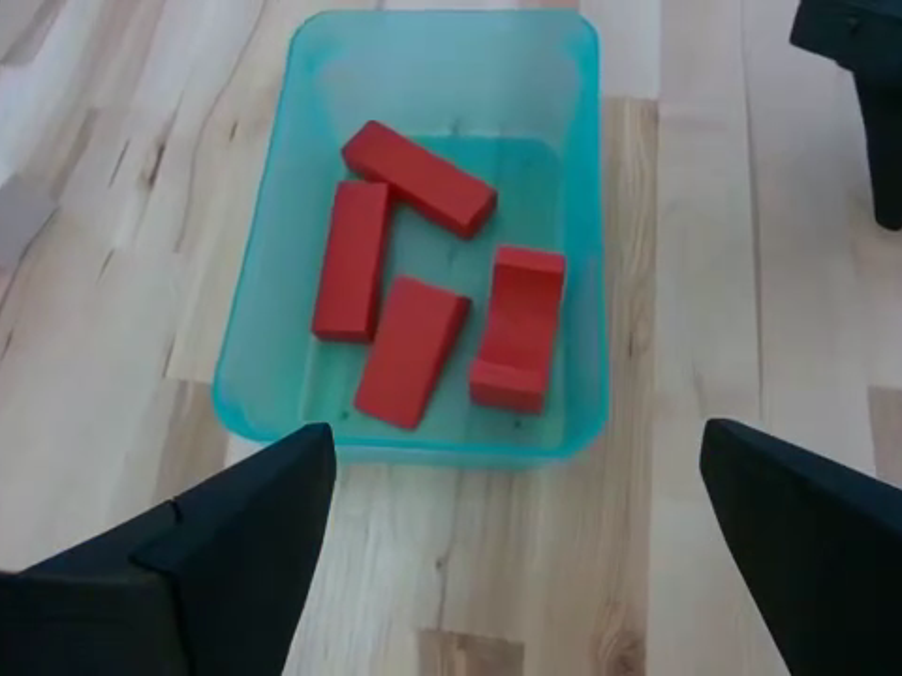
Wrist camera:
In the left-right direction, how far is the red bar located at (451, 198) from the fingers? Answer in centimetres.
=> 1.5 cm left
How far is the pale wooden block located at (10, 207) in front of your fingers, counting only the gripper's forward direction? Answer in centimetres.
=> 19.3 cm
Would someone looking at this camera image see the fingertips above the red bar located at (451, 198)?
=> no
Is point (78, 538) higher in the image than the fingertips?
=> no
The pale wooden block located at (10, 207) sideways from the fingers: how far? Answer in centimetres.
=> 22.4 cm left
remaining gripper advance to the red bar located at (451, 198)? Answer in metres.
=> 0.187 m
